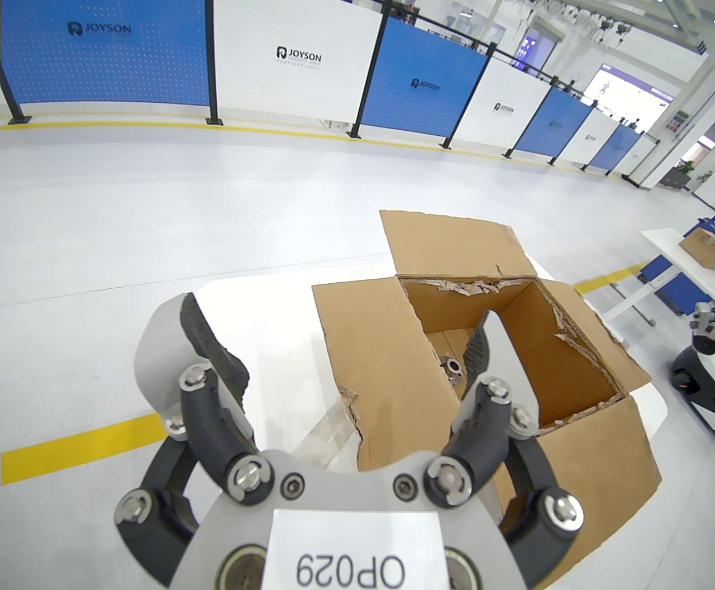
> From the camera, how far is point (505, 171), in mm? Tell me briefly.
Point (505, 171) has a depth from the camera of 3457 mm.
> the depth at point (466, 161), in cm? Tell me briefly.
Point (466, 161) has a depth from the camera of 330.9 cm.
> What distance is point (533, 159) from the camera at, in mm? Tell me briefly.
The depth of point (533, 159) is 4163 mm.
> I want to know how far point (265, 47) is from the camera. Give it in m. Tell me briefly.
The estimated depth of point (265, 47) from the camera is 2.059 m.
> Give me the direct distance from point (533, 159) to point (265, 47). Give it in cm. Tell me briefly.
Going straight from point (533, 159) to point (265, 47) covers 426.3 cm.
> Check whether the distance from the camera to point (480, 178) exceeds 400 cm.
no
